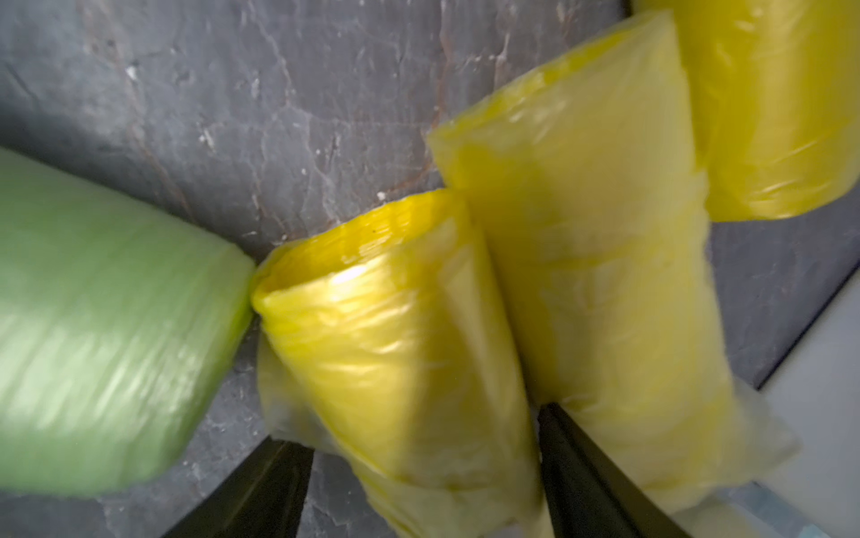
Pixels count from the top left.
Wrist camera view: which way, up or down, to aim the gripper at the yellow roll at column 363, row 329?
Shift up.

Wrist camera view: which way, up or down, to aim the gripper at the green roll at column 126, row 312?
Shift up.

How much lateral travel brings the tool tip in line with the green roll at column 126, row 312?
Estimate: 1.9 inches left.

How far must I translate sideways so my jaws align with the yellow roll at column 363, row 329?
Something like 0.5 inches left.

Camera-to-green roll at column 126, row 312 range?
The depth is 1.9 inches.

